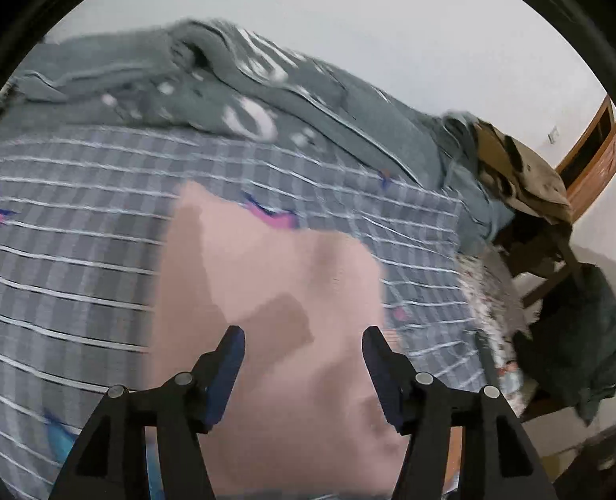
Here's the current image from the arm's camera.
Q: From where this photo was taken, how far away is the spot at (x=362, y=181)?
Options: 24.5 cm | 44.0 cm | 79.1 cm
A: 44.0 cm
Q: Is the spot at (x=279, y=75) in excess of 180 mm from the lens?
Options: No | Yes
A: Yes
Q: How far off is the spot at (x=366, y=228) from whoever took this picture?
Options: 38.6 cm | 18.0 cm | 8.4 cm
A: 38.6 cm
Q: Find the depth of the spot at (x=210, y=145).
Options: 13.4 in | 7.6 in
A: 13.4 in
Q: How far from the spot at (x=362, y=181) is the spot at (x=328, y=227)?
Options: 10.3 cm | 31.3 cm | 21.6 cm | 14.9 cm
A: 14.9 cm
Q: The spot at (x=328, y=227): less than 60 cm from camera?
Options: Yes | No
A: Yes
